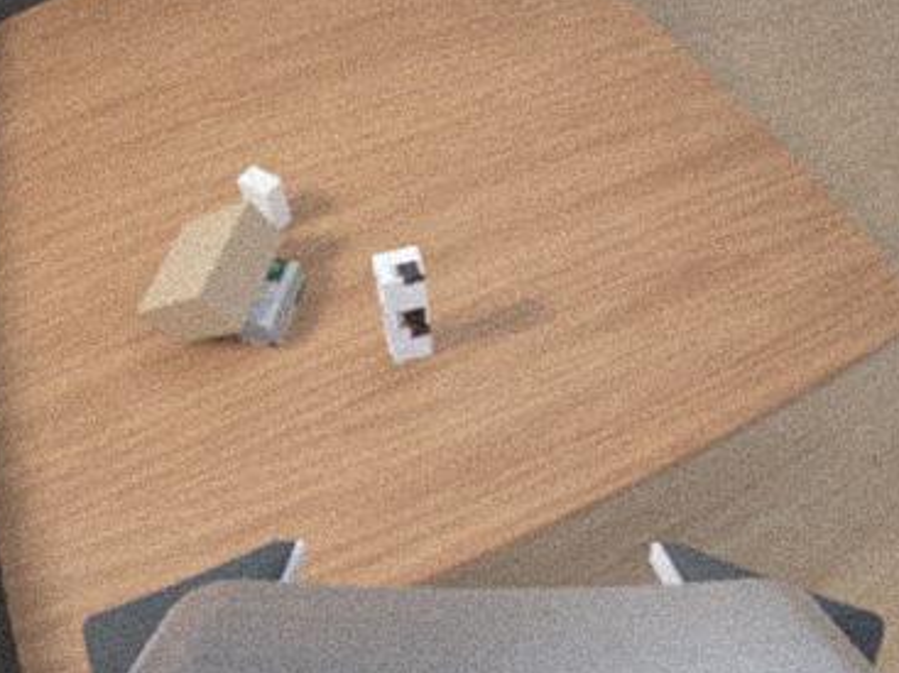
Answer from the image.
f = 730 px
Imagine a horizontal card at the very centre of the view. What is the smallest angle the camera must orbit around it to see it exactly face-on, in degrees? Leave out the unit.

32

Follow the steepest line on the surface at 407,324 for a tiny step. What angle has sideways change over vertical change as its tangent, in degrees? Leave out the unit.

0

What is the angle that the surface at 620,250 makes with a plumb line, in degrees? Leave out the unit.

90

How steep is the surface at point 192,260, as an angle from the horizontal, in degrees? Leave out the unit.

31

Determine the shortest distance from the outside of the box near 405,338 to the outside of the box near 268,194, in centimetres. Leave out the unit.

16

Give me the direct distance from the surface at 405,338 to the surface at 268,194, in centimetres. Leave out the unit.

19

